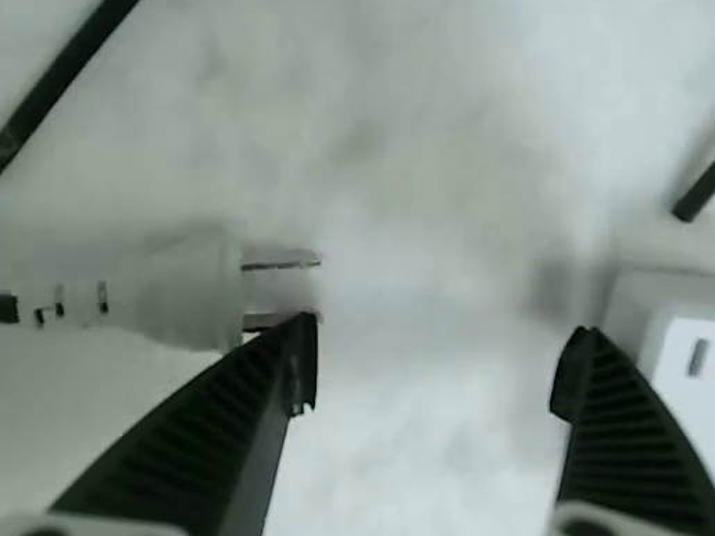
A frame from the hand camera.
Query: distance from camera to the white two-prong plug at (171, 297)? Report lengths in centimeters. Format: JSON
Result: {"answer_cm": 12.6}
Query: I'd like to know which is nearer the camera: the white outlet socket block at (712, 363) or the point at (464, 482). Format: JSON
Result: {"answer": "white outlet socket block at (712, 363)"}
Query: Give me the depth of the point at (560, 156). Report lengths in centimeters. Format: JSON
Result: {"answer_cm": 12.2}
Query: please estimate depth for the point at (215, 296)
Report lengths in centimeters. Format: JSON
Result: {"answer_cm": 12.6}
